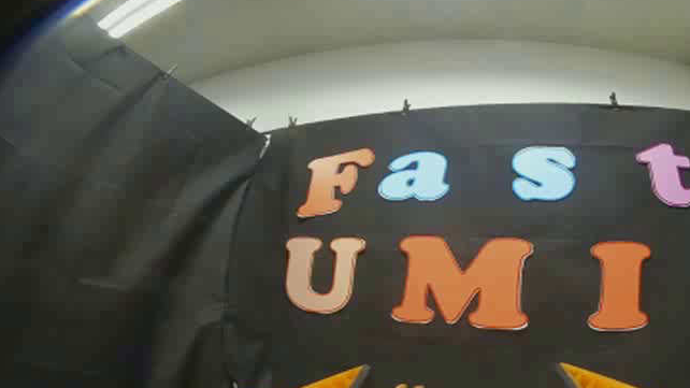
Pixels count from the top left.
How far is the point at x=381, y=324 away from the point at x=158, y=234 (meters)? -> 0.801 meters
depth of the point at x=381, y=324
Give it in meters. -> 0.990 meters
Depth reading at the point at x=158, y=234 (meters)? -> 1.051 meters
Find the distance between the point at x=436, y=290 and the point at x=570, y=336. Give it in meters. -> 0.413 meters
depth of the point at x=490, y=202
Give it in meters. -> 0.981 meters
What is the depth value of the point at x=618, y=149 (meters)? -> 0.858 meters
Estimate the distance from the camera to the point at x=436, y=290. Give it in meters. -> 0.948 meters
